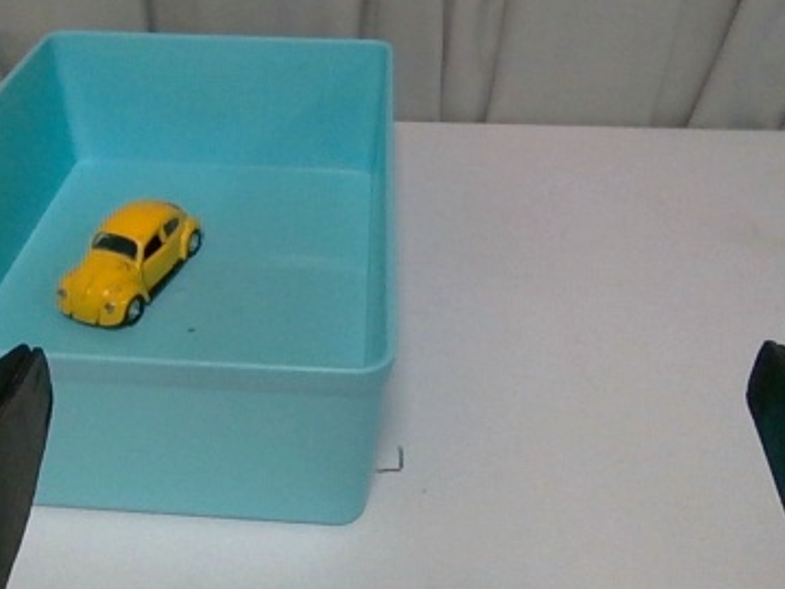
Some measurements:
1. Is the toy located at column 147, row 238 less than 10 centimeters wide from edge to edge?
Options: No | Yes
Yes
2. in the image, relative to the toy located at column 147, row 238, is the teal bin located at column 11, row 212 left or right?
Options: right | left
left
